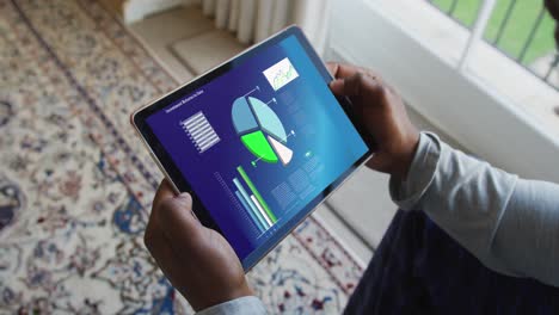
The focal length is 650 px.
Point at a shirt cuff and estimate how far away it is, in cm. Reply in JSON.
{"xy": [417, 173], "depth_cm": 75.5}
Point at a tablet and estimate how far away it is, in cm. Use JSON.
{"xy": [256, 141], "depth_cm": 72.1}
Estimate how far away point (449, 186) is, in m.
0.740
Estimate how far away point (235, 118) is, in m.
0.711
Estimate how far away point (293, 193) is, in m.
0.735
